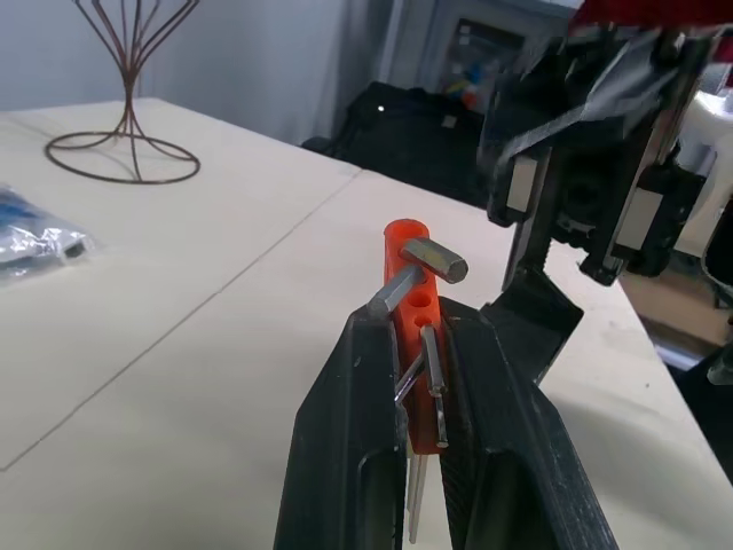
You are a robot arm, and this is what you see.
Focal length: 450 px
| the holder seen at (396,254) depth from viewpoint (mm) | 96 |
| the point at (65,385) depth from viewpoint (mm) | 233 |
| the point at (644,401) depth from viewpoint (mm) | 362 |
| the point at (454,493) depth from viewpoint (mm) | 70 |
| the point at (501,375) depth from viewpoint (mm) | 69 |
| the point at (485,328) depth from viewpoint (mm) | 79 |
